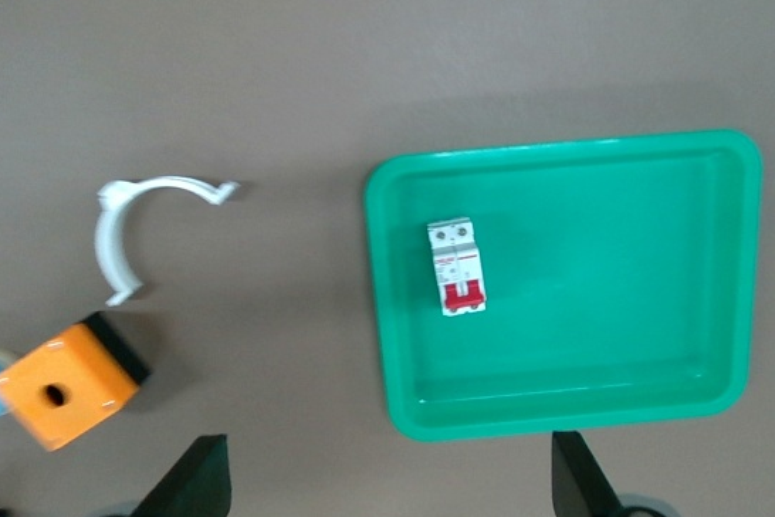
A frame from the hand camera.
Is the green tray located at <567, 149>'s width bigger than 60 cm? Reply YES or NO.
NO
